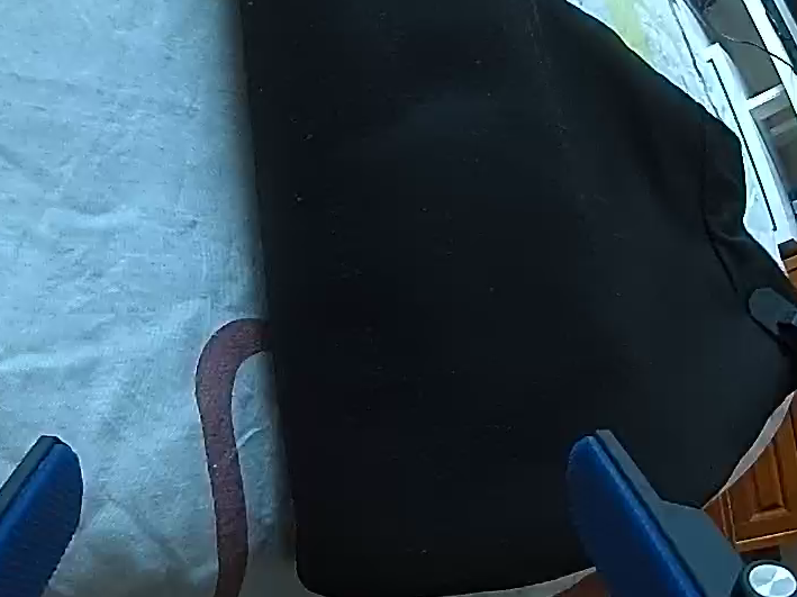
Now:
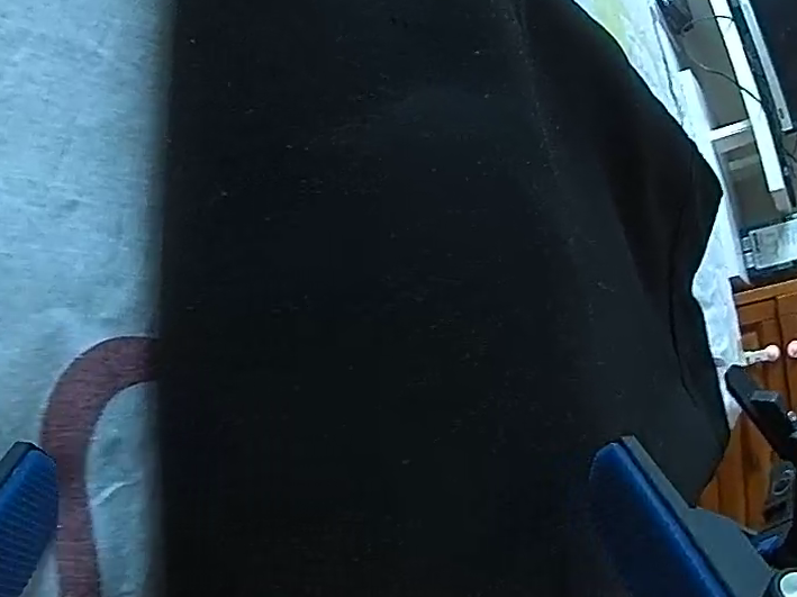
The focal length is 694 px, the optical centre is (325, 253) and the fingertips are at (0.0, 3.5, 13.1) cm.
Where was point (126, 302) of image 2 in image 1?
[242, 293]
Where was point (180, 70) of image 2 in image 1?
[254, 113]
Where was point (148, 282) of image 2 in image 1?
[256, 277]
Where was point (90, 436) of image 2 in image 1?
[230, 393]
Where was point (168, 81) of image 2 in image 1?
[247, 123]
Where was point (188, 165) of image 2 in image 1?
[270, 185]
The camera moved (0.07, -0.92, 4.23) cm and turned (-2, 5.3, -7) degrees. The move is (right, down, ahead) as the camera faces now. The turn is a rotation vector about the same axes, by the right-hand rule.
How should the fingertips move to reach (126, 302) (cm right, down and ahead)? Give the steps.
Match in image 1: (242, 293)
Lens distortion: too large to triangulate
Depth ≈ 13.1 cm
Right of the camera ≈ -3.9 cm
Down from the camera ≈ 1.0 cm
From the fingertips = (right, down, depth) - fingertips = (-3.9, 1.0, 13.1) - (0.0, 3.5, 13.1) = (-3.9, -2.5, 0.0) cm
Between the fingers? no
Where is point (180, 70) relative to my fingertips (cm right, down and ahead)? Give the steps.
Match in image 1: (254, 113)
Lens distortion: too large to triangulate
Depth ≈ 14.4 cm
Right of the camera ≈ -3.1 cm
Down from the camera ≈ -4.0 cm
From the fingertips = (right, down, depth) - fingertips = (-3.1, -4.0, 14.4) - (0.0, 3.5, 13.1) = (-3.1, -7.5, 1.3) cm
Between the fingers? no
